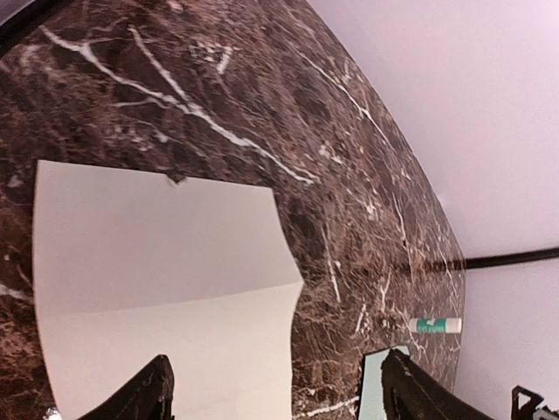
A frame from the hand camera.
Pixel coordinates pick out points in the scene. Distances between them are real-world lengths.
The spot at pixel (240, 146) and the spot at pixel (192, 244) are 4 in apart.
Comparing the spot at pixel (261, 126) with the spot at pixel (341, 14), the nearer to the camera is the spot at pixel (261, 126).
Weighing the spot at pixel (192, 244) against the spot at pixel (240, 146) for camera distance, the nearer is the spot at pixel (192, 244).
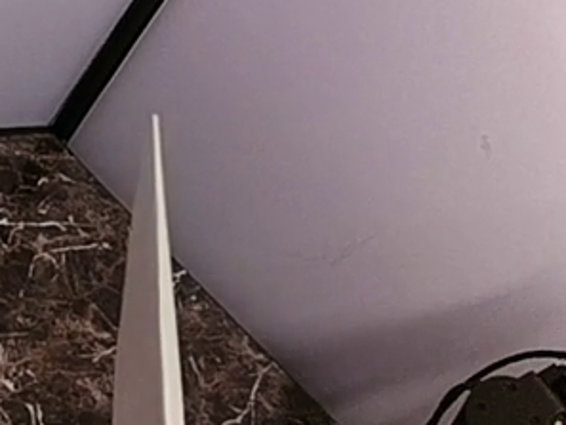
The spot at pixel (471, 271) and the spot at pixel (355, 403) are 10 in apart.
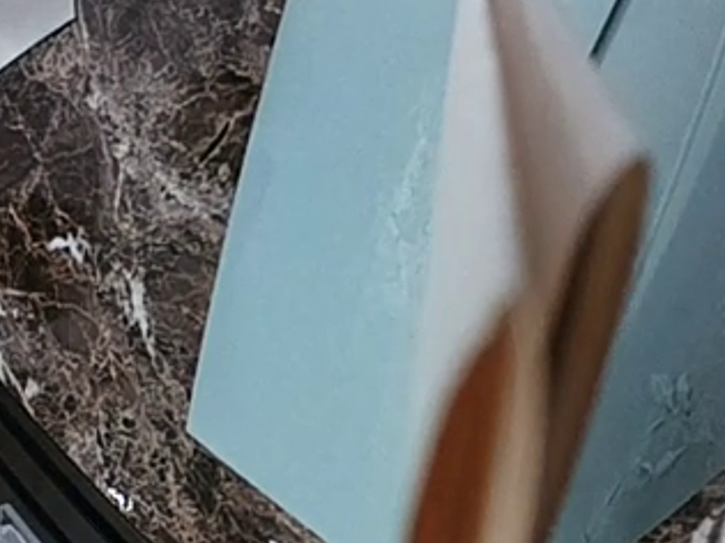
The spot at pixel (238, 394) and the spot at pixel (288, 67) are 4 in apart.
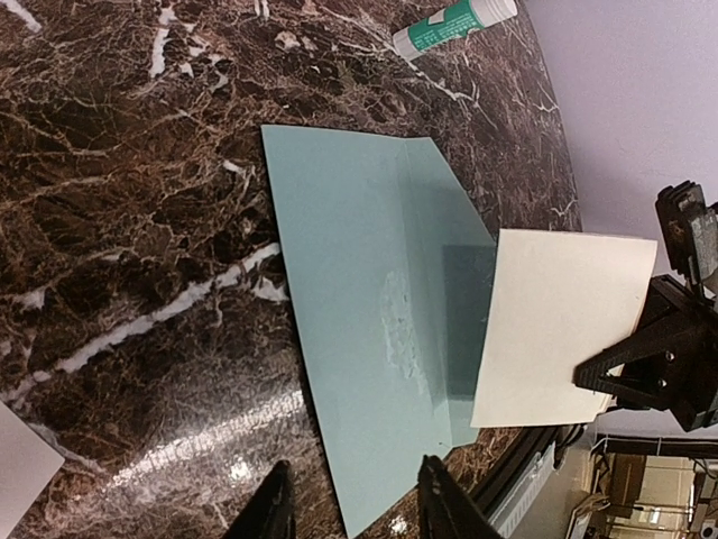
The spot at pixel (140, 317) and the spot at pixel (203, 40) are 5 in apart.
